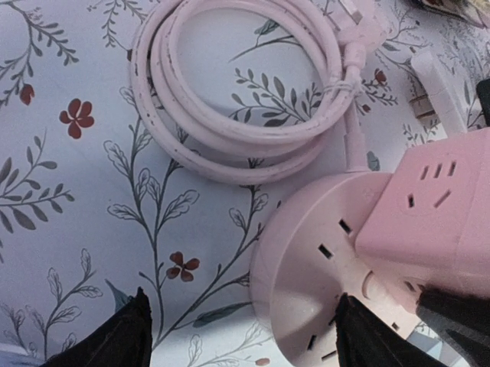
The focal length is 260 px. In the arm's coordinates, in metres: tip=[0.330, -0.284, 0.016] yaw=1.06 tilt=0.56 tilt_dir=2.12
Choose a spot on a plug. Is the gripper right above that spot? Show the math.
Plug: at (307, 264)
Going straight down, the gripper lands at: (231, 294)
Error right in the image ≈ 0.021 m
Error up in the image ≈ 0.021 m
Image right, in the arm's axes = (cos(yaw), sin(yaw)) = (cos(1.06), sin(1.06)) = (0.489, 0.872)
Image up, in the arm's axes = (-sin(yaw), cos(yaw)) = (-0.872, 0.489)
Move = error right × image right + error up × image up = 0.021 × (0.489, 0.872) + 0.021 × (-0.872, 0.489) = (-0.008, 0.029) m
Target = tip + move = (0.330, -0.284) + (-0.008, 0.029) = (0.322, -0.255) m
Distance to move = √((-0.008)² + 0.029²) = 0.030 m
Lined up (within 0.02 m)? 0.030 ≥ 0.02, so no
